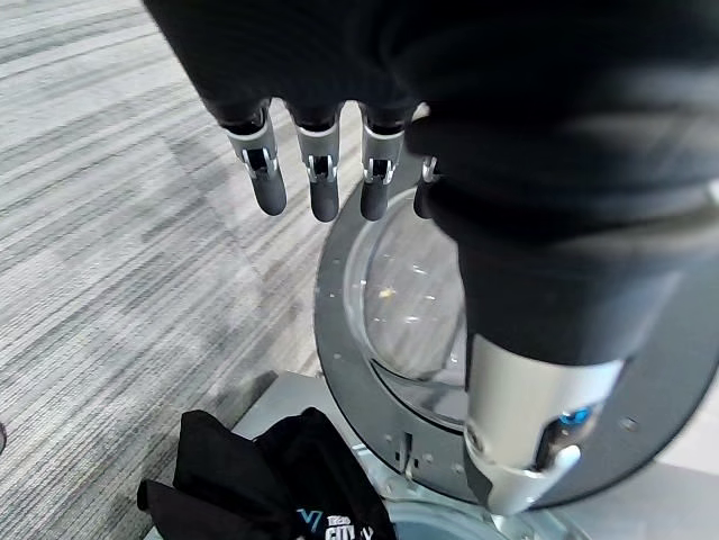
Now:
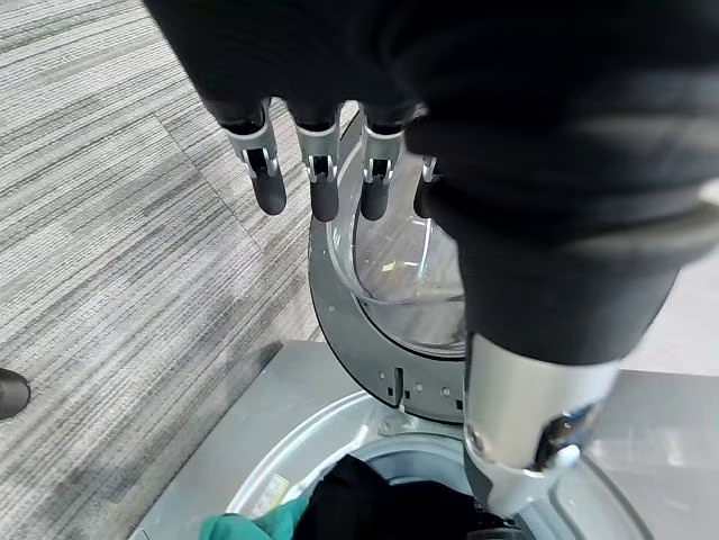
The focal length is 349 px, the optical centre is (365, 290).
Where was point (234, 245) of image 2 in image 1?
[233, 273]
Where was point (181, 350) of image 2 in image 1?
[171, 384]
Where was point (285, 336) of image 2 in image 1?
[279, 366]
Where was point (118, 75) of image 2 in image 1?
[126, 92]
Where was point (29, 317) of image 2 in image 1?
[12, 354]
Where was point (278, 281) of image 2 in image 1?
[275, 309]
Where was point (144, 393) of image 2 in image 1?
[130, 431]
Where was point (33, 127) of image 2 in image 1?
[29, 146]
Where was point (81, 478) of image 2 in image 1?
[59, 524]
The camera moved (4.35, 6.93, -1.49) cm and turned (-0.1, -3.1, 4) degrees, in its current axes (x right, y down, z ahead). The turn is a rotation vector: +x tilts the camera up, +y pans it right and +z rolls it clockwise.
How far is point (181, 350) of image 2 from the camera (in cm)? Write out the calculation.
In image 1: (171, 384)
Lens distortion: small
With the camera's turn undone = (171, 384) rotated by (0.1, 3.1, -4) degrees = (202, 393)
Parallax in y = 393 − 350 = 43 px
Pixels from centre = 393 − 290 = 103 px
Depth = (focal length × move down − pixels from centre × move ahead) ÷ parallax = (349 × 6.93 − 103 × (-1.49)) ÷ 43 = (2418.57 − (-153.47)) ÷ 43 = 2572.04 ÷ 43 = 59.8 cm
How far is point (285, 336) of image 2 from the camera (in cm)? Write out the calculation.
In image 1: (279, 366)
Lens distortion: small
With the camera's turn undone = (279, 366) rotated by (0.1, 3.1, -4) degrees = (304, 370)
Parallax in y = 370 − 336 = 34 px
Pixels from centre = 370 − 290 = 80 px
Depth = (focal length × move down − pixels from centre × move ahead) ÷ parallax = (349 × 6.93 − 80 × (-1.49)) ÷ 34 = (2418.57 − (-119.2)) ÷ 34 = 2537.77 ÷ 34 = 74.6 cm
